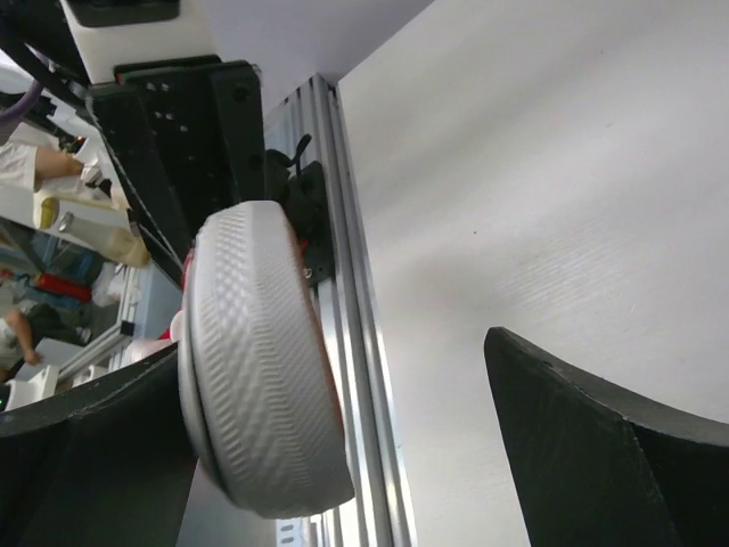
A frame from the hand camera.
**What's the depth of the surface at x=690, y=209 in this frame?**
0.326 m.

**How far back from the lens is the surface at x=502, y=413?**
0.133 m.

**Given the surface at x=234, y=460 and the surface at x=10, y=292, return the one closer to the camera.**
The surface at x=234, y=460.

**From where this photo was taken, how far away is the surface at x=147, y=482?**
0.095 m.

